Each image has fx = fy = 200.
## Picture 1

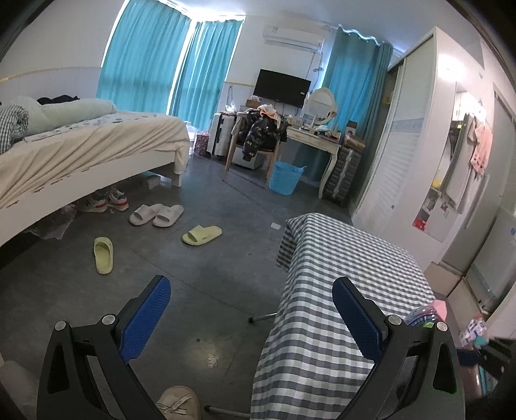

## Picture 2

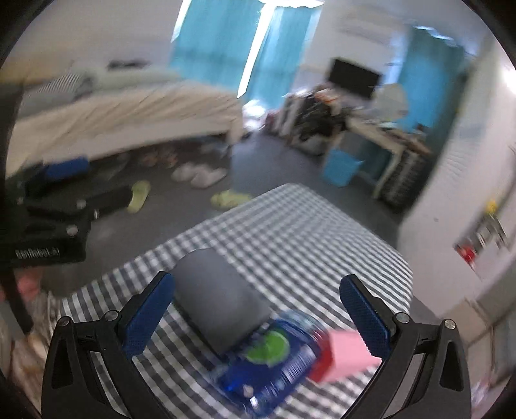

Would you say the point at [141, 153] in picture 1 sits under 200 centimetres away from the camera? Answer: yes
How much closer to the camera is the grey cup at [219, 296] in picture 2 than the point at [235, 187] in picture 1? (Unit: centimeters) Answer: 178.7 centimetres
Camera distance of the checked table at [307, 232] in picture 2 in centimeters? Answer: 37.5 centimetres
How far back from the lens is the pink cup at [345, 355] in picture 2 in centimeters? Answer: 14.8 centimetres
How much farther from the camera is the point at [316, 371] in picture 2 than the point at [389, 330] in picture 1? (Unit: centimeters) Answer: 9.1 centimetres
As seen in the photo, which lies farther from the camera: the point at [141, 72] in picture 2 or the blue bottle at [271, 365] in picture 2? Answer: the point at [141, 72] in picture 2
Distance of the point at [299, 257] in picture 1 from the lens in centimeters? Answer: 37.6 centimetres
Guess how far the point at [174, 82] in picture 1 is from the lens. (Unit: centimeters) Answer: 269.6 centimetres
